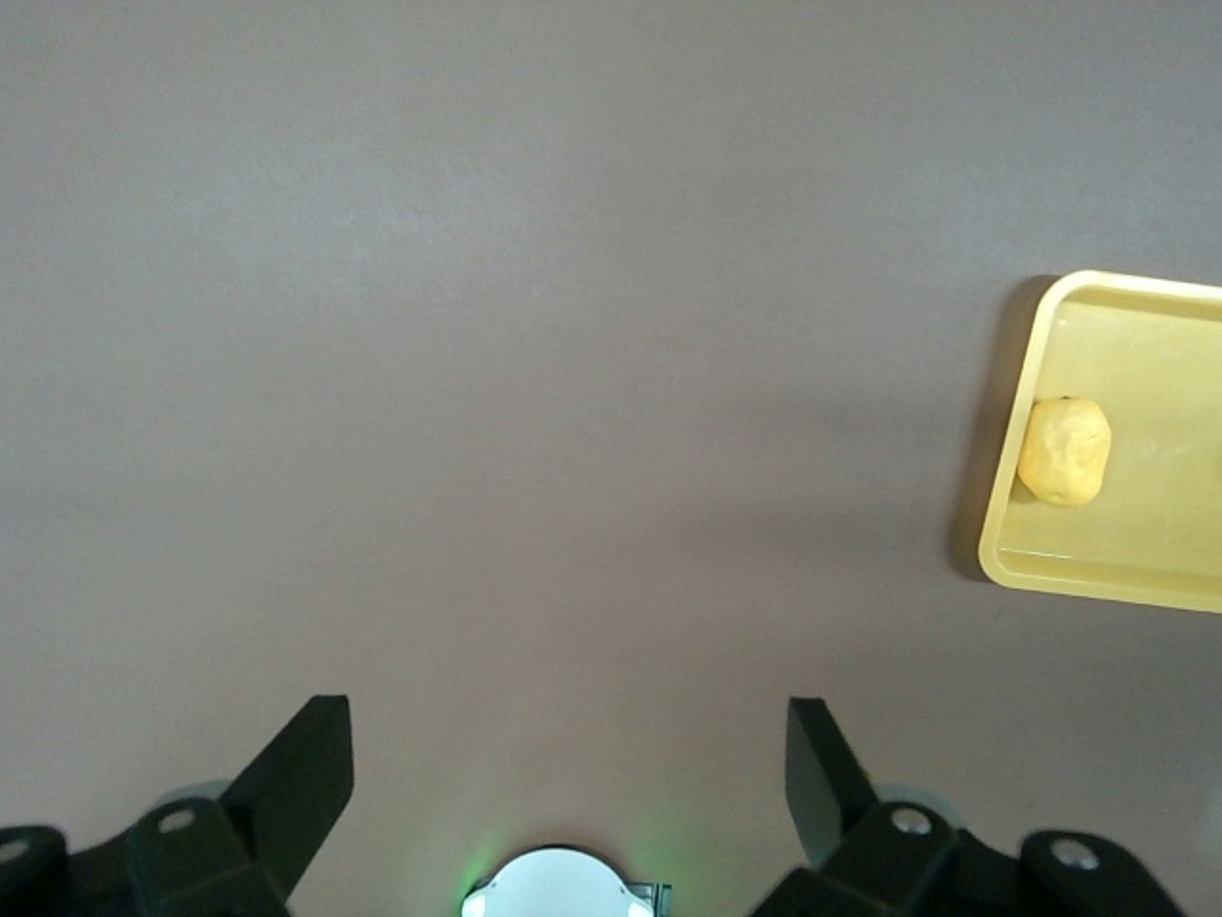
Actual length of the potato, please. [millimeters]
Tip to tip, the potato measures about 88 millimeters.
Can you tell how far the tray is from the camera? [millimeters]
The tray is at a depth of 630 millimeters.
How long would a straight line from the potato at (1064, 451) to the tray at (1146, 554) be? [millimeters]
Measured in 3D, the distance from the potato to the tray is 143 millimeters.
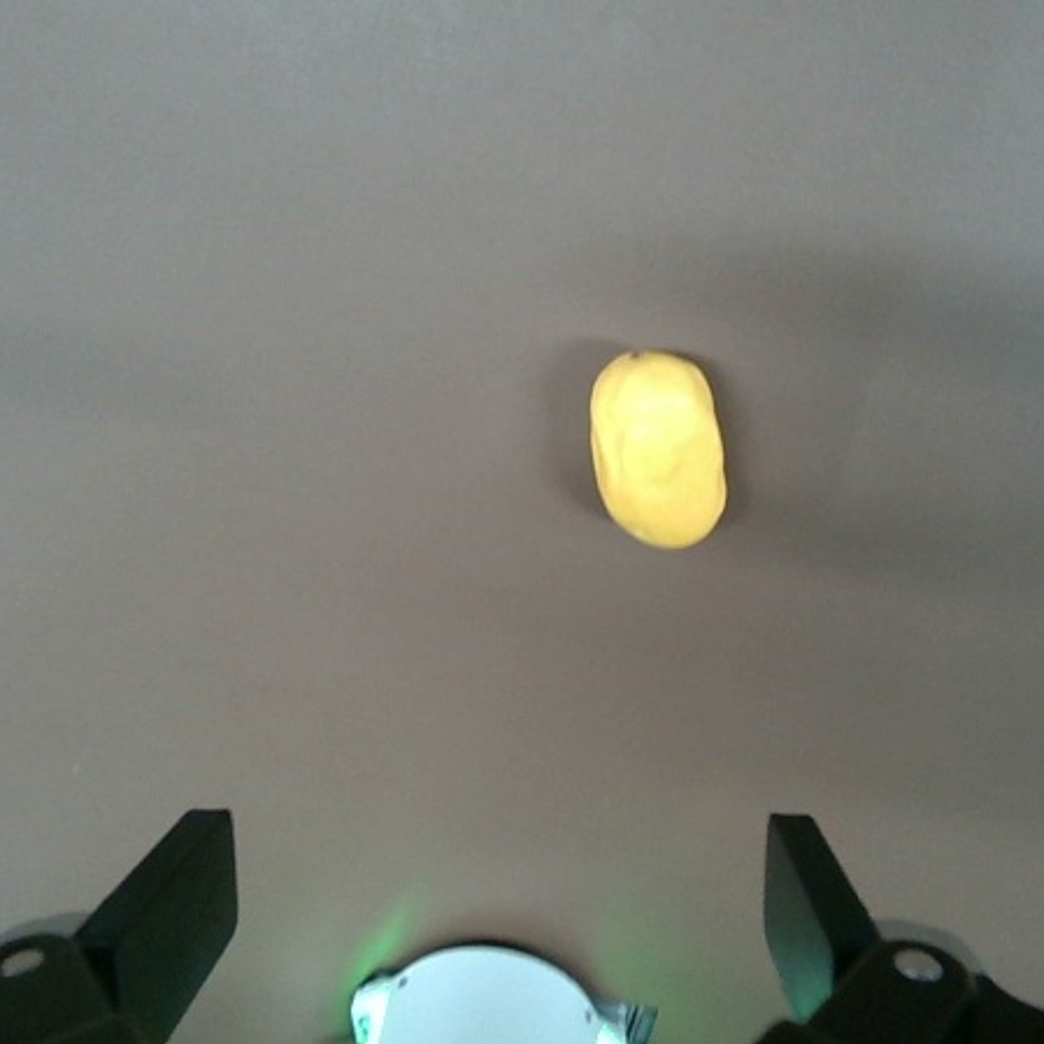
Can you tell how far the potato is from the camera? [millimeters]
The potato is at a depth of 354 millimeters.
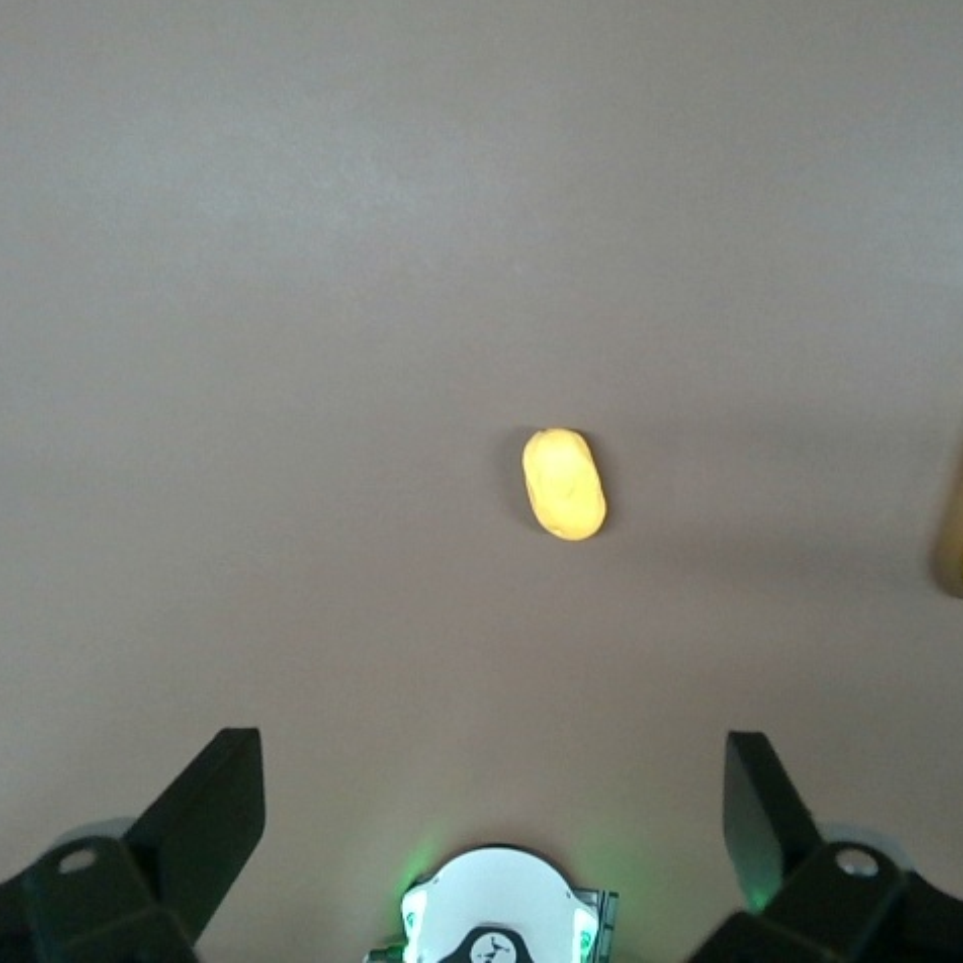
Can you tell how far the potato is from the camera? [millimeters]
The potato is at a depth of 575 millimeters.
